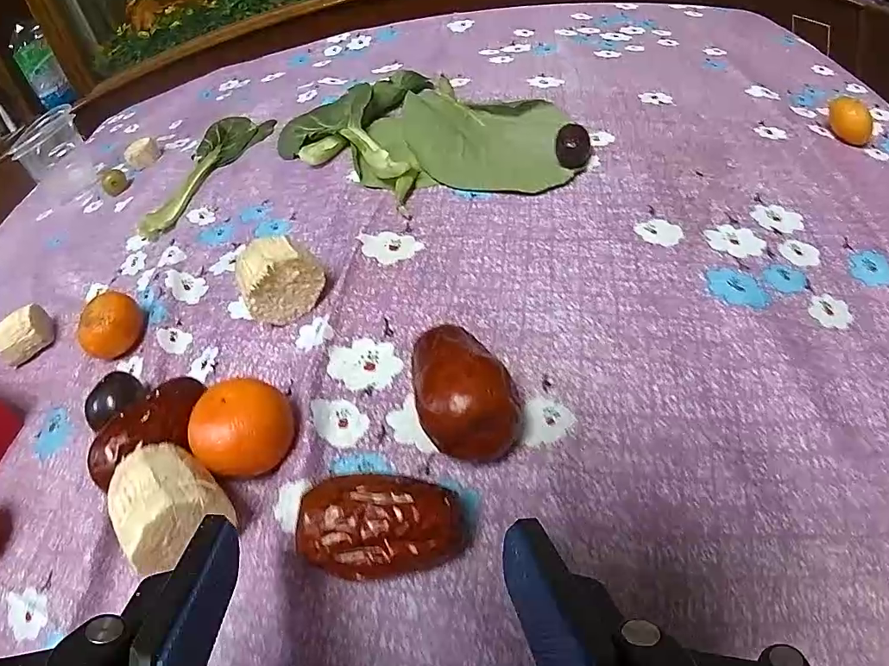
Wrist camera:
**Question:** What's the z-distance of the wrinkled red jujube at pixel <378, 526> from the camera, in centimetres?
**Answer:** The camera is 12.7 centimetres from the wrinkled red jujube at pixel <378, 526>.

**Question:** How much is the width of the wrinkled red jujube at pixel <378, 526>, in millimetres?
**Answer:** I'd estimate 27 millimetres.

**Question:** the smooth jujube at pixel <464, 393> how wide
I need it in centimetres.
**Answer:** Roughly 2.7 centimetres.

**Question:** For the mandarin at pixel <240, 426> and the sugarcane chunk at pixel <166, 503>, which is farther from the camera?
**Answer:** The mandarin is deeper.

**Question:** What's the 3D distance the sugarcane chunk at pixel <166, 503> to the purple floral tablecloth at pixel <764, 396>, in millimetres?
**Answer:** About 182 millimetres apart.

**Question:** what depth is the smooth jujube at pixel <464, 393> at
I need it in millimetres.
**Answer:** Approximately 137 millimetres.

